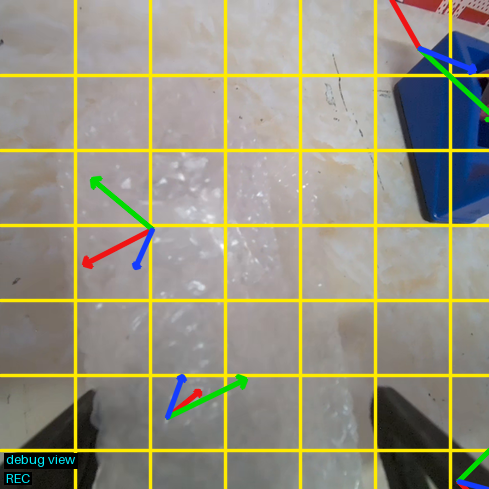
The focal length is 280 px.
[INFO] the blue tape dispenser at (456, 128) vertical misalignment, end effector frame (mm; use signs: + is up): 63
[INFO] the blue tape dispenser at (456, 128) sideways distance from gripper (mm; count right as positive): 192
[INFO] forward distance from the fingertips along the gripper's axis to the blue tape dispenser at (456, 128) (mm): 198
